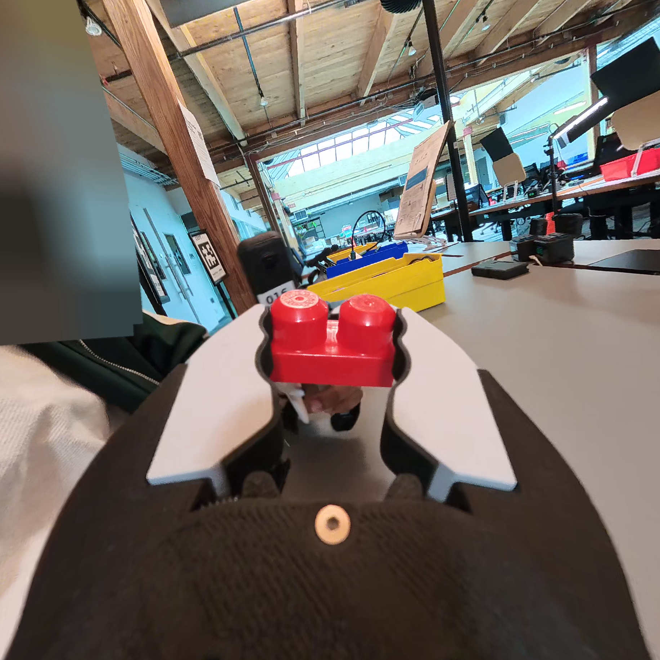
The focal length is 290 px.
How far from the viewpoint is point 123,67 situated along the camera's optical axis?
308.1 cm

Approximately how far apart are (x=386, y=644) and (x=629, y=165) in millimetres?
2468

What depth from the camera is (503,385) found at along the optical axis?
30.7 centimetres

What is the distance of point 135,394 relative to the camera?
316mm

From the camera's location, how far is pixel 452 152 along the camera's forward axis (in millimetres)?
1491

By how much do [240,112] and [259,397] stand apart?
609.8cm

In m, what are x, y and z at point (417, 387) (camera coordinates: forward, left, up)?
(0.085, -0.026, -0.017)

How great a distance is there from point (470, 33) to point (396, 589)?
277.81 inches

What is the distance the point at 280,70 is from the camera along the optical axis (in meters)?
4.061

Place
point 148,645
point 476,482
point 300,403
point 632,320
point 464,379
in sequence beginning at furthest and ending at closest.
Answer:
point 632,320 → point 300,403 → point 464,379 → point 476,482 → point 148,645

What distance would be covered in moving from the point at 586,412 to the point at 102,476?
0.320 meters

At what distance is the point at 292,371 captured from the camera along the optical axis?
0.137 m

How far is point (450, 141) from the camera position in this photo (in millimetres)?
1469

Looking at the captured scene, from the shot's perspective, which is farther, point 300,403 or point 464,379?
point 300,403

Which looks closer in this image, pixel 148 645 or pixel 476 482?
pixel 148 645

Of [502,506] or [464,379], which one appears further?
[464,379]

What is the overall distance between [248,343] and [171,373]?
0.082ft

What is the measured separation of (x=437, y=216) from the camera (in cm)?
415.9

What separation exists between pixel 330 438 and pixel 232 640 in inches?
11.51

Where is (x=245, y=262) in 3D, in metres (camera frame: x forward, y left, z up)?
(0.267, 0.078, 0.063)

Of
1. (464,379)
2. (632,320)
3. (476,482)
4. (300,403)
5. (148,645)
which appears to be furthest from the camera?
(632,320)

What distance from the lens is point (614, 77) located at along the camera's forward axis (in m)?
1.357

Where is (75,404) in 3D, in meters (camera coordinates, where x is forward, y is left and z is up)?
(0.260, 0.224, -0.065)
